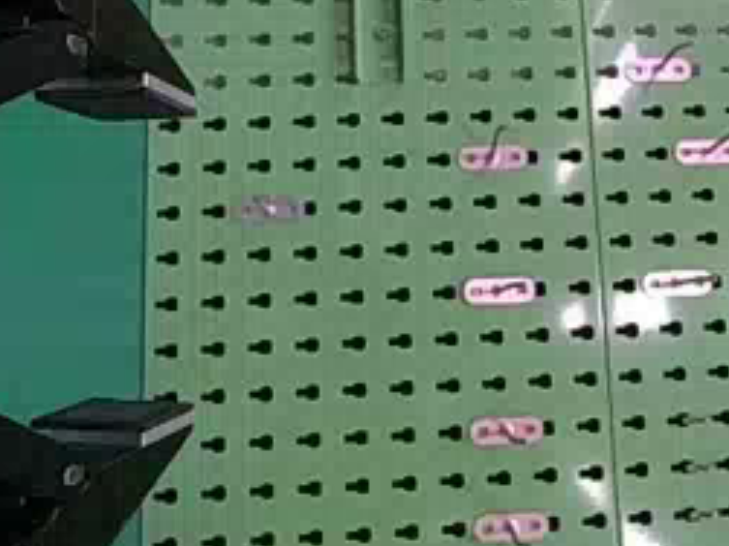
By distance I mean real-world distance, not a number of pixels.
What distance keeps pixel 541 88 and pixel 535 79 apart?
0.044ft

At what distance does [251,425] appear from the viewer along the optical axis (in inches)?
30.32

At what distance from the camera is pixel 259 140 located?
801 millimetres

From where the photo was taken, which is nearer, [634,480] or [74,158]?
[634,480]

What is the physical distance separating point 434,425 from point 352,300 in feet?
0.597

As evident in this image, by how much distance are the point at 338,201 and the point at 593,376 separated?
0.381 m

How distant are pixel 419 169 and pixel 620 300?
0.296 meters

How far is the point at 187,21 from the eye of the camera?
2.713ft

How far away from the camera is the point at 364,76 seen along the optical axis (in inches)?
31.13

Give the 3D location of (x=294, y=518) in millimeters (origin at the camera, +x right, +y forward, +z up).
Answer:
(-78, 761, -287)

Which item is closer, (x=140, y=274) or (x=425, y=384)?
(x=425, y=384)

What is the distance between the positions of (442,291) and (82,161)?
18.32 inches

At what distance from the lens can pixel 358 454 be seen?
755 mm

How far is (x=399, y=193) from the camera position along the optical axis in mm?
775

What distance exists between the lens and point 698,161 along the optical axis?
73.8 cm

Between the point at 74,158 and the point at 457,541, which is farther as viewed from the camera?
the point at 74,158

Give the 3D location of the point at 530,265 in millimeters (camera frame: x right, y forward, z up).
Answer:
(204, 749, 9)

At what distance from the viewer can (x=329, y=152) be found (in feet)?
2.594

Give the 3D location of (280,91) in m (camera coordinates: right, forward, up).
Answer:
(-0.102, 0.805, 0.228)

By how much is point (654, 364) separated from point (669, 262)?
12.7cm

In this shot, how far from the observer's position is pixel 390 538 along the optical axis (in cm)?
75.0
